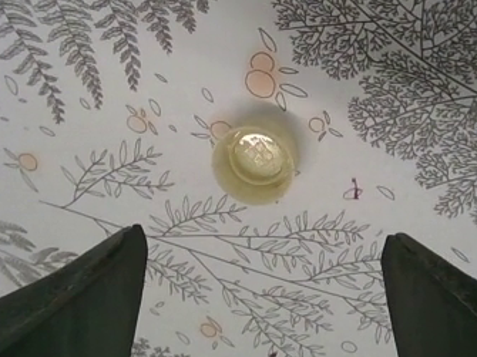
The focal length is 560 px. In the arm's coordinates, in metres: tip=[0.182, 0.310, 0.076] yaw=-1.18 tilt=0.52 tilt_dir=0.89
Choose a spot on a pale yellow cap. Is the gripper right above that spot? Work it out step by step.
Pale yellow cap: at (257, 157)
Going straight down, the gripper lands at: (309, 154)
Gap right in the image ≈ -0.019 m
Gap up in the image ≈ -0.001 m
Image right, in the arm's axes = (cos(yaw), sin(yaw)) = (cos(-1.18), sin(-1.18)) = (0.381, -0.925)
Image up, in the arm's axes = (-sin(yaw), cos(yaw)) = (0.925, 0.381)
Move = gap right × image right + gap up × image up = -0.019 × (0.381, -0.925) + (-0.001) × (0.925, 0.381) = (-0.008, 0.017) m
New position = tip + move = (0.182, 0.310) + (-0.008, 0.017) = (0.174, 0.327) m
Distance to move = √((-0.008)² + 0.017²) = 0.019 m
Lined up (within 0.02 m)? 0.019 < 0.02, so yes
